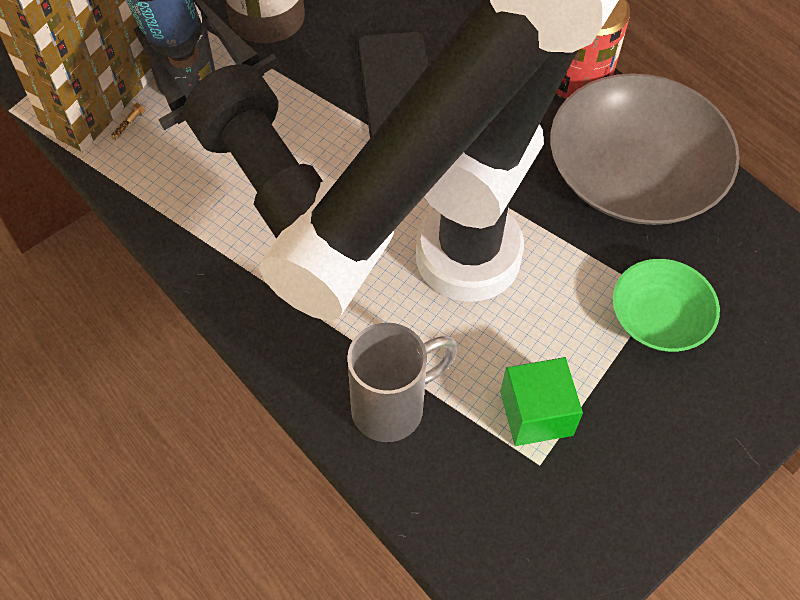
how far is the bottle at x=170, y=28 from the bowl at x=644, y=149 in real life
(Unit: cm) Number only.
50.2
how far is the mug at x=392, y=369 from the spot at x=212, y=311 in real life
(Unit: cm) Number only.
18.9
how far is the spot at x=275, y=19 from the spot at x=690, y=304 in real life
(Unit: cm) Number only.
54.3
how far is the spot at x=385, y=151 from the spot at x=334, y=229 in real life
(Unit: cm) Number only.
8.4
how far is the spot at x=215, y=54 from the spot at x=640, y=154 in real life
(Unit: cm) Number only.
48.3
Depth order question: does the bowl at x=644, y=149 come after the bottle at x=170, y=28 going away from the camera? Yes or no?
yes
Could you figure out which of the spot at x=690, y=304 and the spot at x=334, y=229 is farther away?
spot at x=690, y=304
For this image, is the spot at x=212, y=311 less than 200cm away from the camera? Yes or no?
yes
